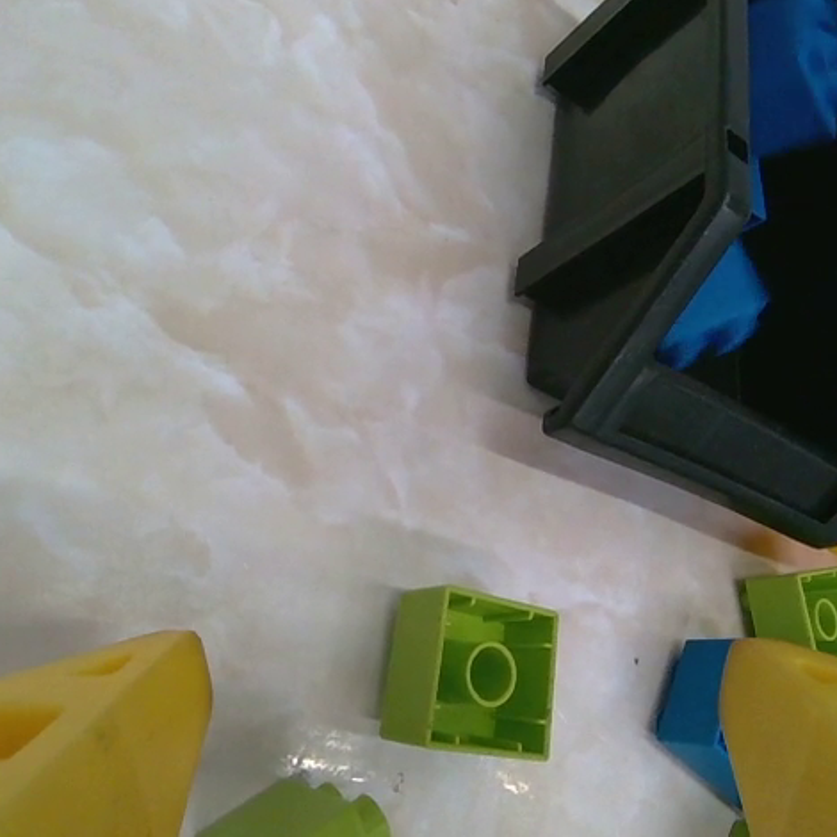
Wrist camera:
Input: Distance the end effector must still advance to draw even with the black bin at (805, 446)? Use inches. Round it.
Output: 4 in
Input: Would you need to slide right to line up with the black bin? Reply YES or NO.
Output: YES
